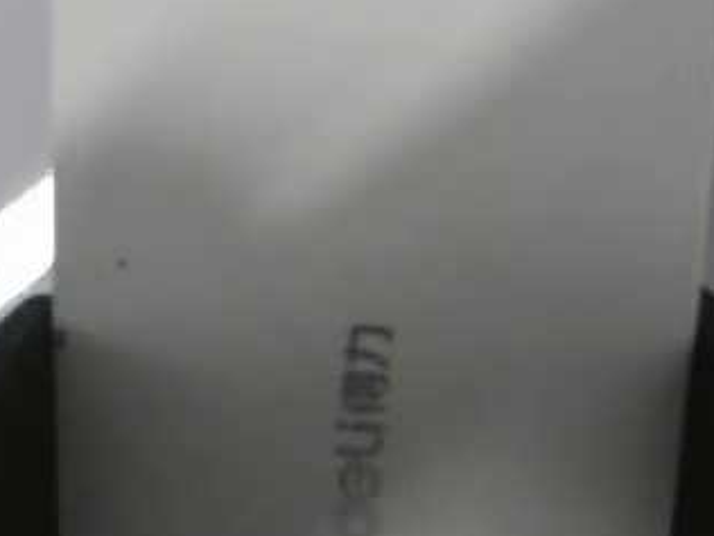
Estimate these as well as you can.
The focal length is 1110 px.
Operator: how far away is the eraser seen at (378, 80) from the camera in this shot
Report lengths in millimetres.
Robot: About 97 mm
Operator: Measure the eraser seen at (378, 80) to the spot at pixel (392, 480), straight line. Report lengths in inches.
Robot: About 1.5 in
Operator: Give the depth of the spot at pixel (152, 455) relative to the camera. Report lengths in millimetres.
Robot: About 107 mm
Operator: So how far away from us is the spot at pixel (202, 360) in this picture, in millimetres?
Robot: About 104 mm
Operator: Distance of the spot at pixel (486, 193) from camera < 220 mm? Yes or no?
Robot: Yes
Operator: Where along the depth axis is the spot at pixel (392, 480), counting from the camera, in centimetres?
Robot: About 10.6 cm
